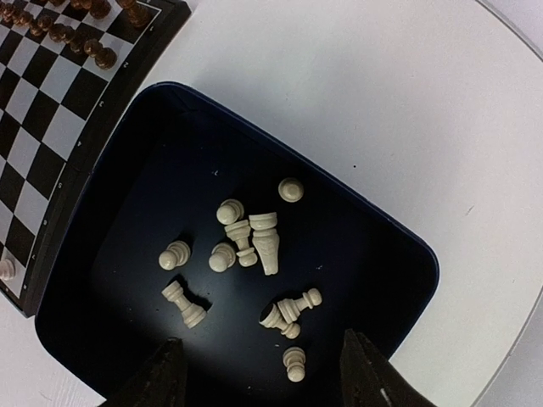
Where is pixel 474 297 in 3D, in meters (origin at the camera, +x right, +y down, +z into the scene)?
(0.171, 0.076, 0.188)

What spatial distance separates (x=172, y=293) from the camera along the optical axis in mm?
177

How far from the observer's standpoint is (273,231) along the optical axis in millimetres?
174

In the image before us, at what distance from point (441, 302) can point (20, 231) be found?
334 millimetres

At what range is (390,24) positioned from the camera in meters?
0.18

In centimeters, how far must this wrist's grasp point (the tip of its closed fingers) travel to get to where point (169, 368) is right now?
3.5

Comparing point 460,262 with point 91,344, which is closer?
point 91,344

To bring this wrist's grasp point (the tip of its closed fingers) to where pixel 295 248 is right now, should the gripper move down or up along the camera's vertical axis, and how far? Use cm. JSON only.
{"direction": "up", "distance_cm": 2.4}

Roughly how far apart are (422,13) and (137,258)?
293 millimetres

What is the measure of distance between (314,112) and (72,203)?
18.3 centimetres

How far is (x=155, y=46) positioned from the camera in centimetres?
17.4

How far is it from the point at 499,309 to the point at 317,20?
283 millimetres

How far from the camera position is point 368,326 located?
0.528 ft

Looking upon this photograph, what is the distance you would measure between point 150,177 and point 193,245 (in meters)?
0.05

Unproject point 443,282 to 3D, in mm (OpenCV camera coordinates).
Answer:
(135, 60, 188)

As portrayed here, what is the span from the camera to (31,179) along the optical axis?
0.17m

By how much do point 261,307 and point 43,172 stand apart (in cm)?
18.7

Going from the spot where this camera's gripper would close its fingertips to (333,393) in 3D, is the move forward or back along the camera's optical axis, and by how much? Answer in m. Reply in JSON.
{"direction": "forward", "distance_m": 0.054}

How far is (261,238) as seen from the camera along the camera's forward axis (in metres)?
0.17

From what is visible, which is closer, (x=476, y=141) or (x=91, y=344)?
(x=91, y=344)

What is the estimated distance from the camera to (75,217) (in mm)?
131

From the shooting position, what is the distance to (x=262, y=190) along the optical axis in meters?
0.18

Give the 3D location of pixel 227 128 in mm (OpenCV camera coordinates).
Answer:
(-24, -49, 184)

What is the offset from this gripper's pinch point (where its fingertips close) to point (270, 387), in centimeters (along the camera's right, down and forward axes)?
(0.4, 8.6, 9.6)
